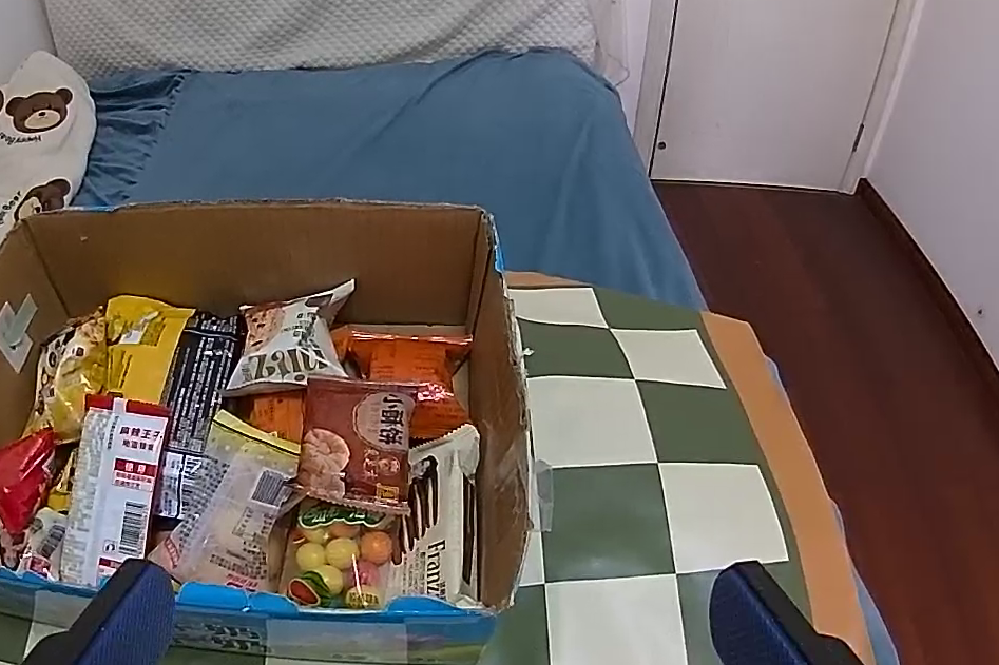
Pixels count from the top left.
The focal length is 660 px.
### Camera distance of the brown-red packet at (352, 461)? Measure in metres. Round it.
Its depth is about 0.33 metres.

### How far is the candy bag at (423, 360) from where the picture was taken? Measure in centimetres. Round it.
39 centimetres.

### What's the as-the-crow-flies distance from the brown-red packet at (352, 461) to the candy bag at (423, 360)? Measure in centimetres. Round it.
I get 9 centimetres.

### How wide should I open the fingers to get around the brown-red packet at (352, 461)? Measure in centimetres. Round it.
About 5 centimetres, judging by the image.

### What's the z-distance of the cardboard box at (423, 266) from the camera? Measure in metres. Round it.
It's 0.42 metres away.

